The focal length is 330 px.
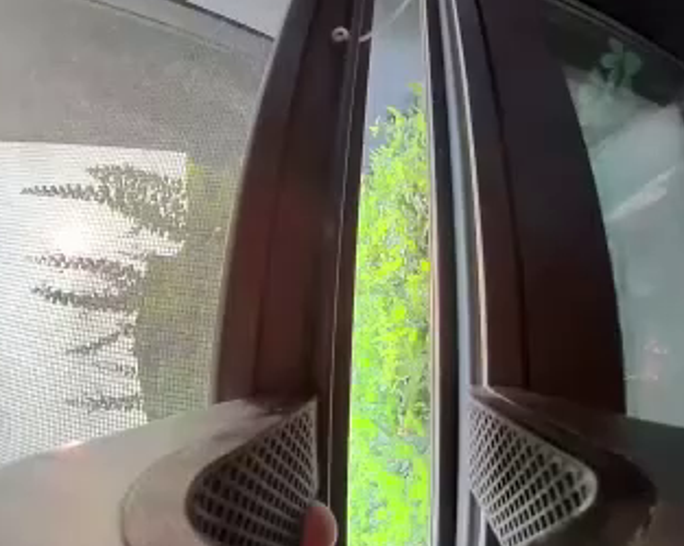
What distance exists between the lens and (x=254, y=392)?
10.8 centimetres

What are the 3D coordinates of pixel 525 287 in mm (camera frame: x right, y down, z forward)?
(73, 7, 120)

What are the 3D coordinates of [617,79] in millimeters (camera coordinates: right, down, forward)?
(543, -380, 453)

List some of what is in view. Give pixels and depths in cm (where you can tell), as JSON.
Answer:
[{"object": "bar", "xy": [285, 217], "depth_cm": 11.5}, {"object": "grey mesh", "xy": [36, 239]}]

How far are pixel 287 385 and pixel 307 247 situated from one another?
0.05 metres

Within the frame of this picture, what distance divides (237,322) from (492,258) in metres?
0.09

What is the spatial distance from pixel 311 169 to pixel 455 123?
76 millimetres

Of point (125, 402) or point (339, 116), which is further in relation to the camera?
point (125, 402)

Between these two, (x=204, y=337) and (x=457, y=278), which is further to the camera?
(x=204, y=337)

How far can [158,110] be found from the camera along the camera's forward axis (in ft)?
1.42

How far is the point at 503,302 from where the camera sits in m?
0.12

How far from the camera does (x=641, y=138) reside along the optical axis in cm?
50.9

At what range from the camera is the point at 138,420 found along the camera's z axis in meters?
0.37

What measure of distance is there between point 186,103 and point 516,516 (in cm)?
57.2

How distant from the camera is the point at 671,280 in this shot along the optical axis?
0.47 metres

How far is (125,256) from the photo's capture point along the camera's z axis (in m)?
0.39

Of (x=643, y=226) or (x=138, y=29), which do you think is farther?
(x=643, y=226)

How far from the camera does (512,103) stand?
5.77 inches
